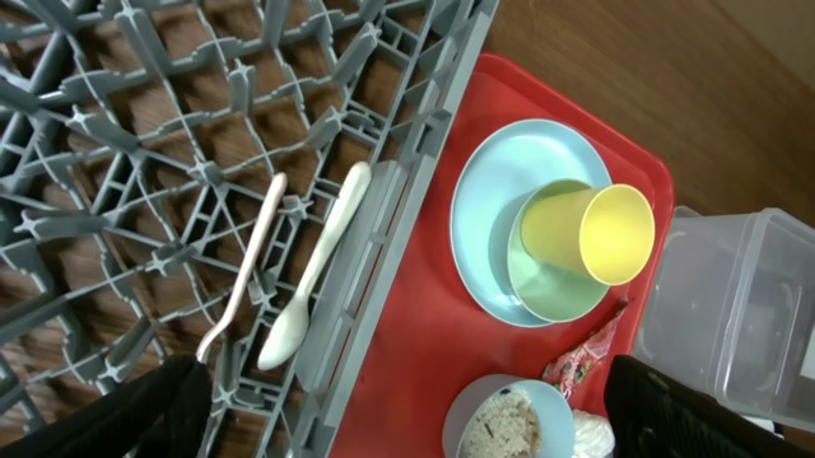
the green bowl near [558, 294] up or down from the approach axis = down
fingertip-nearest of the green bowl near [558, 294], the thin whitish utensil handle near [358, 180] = thin whitish utensil handle
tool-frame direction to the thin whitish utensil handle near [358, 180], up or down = down
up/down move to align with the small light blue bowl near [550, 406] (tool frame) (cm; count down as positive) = 23
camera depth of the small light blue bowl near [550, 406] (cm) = 37
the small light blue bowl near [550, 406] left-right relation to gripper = right
